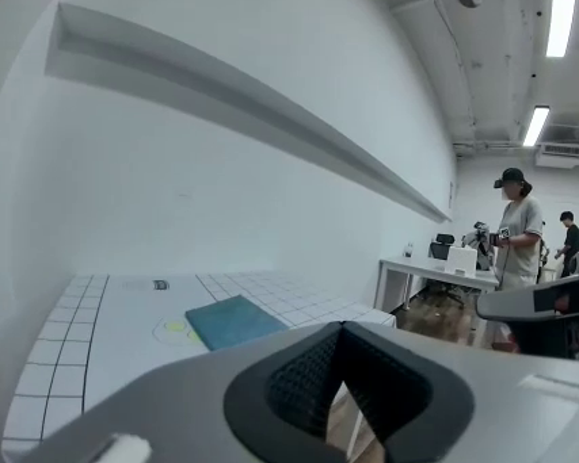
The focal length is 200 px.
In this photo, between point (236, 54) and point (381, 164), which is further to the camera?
point (381, 164)

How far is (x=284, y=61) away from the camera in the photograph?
0.67 meters

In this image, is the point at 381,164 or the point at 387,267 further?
the point at 387,267

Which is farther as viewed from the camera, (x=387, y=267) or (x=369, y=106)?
(x=387, y=267)

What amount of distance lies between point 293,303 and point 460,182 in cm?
487.3

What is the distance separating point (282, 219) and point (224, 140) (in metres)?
0.43

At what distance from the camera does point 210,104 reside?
0.70 m

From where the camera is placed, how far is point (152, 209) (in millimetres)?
650

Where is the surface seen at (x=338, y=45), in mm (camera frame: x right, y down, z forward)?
(193, -967, 812)

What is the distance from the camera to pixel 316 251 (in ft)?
3.79

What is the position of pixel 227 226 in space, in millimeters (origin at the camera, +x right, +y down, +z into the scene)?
(-247, -18, 825)

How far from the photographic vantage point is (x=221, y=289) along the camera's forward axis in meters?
0.67

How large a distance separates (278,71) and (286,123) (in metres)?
0.27

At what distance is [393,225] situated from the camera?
1783 mm

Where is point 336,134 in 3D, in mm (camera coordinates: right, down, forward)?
(224, -497, 960)

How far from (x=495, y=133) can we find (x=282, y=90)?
438.4 centimetres

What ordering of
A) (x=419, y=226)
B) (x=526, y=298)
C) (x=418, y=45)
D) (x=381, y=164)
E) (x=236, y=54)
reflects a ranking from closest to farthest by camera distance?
(x=526, y=298) → (x=236, y=54) → (x=381, y=164) → (x=418, y=45) → (x=419, y=226)

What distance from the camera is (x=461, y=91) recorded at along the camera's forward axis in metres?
1.76

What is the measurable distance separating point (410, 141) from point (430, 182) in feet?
2.81

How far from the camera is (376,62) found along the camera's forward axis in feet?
3.41

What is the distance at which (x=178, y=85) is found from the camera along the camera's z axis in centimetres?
61.2

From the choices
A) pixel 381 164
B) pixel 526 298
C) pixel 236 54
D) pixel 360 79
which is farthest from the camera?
pixel 381 164

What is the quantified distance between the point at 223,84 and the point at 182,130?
229 millimetres
